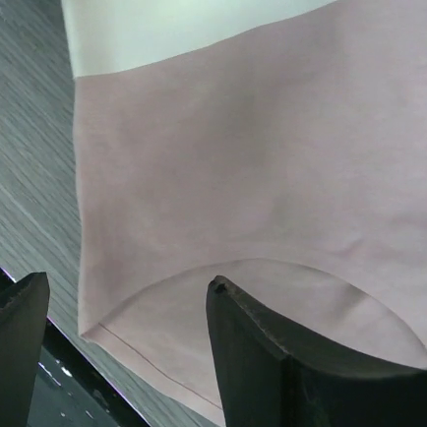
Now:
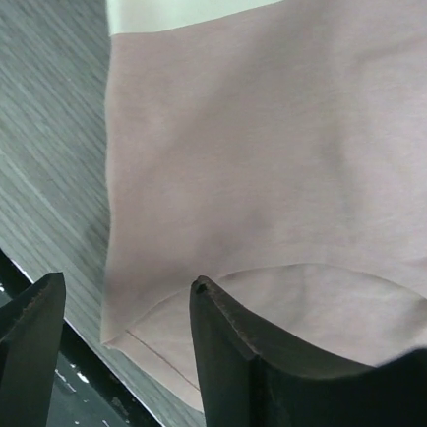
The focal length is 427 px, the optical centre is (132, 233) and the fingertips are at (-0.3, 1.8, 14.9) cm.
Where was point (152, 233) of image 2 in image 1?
[118, 238]
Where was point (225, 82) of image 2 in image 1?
[169, 111]
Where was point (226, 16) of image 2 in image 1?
[166, 59]
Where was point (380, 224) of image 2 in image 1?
[305, 222]
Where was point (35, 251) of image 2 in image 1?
[21, 259]
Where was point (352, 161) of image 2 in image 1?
[277, 171]
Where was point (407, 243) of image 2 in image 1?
[329, 237]
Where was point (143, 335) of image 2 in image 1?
[116, 329]
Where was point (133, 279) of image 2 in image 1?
[104, 279]
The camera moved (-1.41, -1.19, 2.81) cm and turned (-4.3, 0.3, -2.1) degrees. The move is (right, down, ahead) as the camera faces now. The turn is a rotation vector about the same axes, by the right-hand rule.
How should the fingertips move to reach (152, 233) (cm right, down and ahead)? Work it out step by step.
Same point in image 1: (118, 238)
Lens distortion: small
Corrected for the turn = (118, 238) rotated by (4.3, -0.3, 2.1) degrees = (116, 205)
Shift in x = 116 − 152 = -36 px
Pixels from centre = 116 − 132 = -16 px
Depth = (focal length × move right − pixels from centre × move ahead) / shift = (427 × (-1.41) − (-16) × 2.81) / (-36) = (-602.07 − (-44.96)) / (-36) = -557.11 / (-36) = 15.5 cm
Right of the camera = (x − centre x) × depth / focal length = (152 − 132) × 15.5 / 427 = 0.7 cm
Down from the camera = (y − centre y) × depth / focal length = (233 − 233) × 15.5 / 427 = 0.0 cm
From the fingertips = (right, down, depth) − fingertips = (0.7, 0.0, 15.5) − (-0.3, 1.8, 14.9) = (1.0, -1.8, 0.6) cm
Between the fingers? no
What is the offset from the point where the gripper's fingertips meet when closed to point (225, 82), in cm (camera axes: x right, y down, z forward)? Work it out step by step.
Same point in image 1: (169, 111)
Lens distortion: small
Corrected for the turn = (169, 111) rotated by (4.3, -0.3, 2.1) degrees = (173, 77)
Shift in x = 173 − 225 = -52 px
Pixels from centre = 173 − 132 = 41 px
Depth = (focal length × move right − pixels from centre × move ahead) / shift = (427 × (-1.41) − 41 × 2.81) / (-52) = (-602.07 − 115.21) / (-52) = -717.28 / (-52) = 13.8 cm
Right of the camera = (x − centre x) × depth / focal length = (225 − 132) × 13.8 / 427 = 3.0 cm
Down from the camera = (y − centre y) × depth / focal length = (82 − 233) × 13.8 / 427 = -4.9 cm
From the fingertips = (right, down, depth) − fingertips = (3.0, -4.9, 13.8) − (-0.3, 1.8, 14.9) = (3.3, -6.7, -1.1) cm
Between the fingers? no
